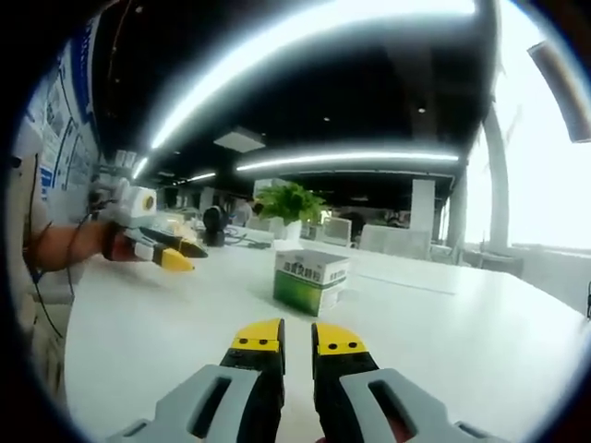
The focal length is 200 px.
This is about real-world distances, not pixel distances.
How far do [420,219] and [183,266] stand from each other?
4.96m

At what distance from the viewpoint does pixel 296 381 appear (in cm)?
11.5

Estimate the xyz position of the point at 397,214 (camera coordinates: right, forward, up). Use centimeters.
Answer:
(231.0, 452.1, 32.5)

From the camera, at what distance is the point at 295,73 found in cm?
196.0

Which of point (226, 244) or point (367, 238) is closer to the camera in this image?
point (226, 244)

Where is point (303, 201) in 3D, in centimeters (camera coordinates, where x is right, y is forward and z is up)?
(-0.9, 92.6, 12.3)

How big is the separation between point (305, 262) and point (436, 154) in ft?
13.42

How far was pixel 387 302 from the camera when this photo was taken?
0.31m

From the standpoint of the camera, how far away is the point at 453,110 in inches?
74.37

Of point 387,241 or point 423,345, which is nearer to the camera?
point 423,345

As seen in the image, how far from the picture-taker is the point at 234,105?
8.691 feet

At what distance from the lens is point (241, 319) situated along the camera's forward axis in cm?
20.1

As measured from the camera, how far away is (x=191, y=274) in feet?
1.03

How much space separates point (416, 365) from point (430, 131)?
370.9 cm

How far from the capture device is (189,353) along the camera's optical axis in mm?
119

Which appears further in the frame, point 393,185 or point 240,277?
point 393,185

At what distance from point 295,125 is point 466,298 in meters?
3.61

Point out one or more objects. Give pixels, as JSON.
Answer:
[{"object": "white table", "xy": [462, 341]}]
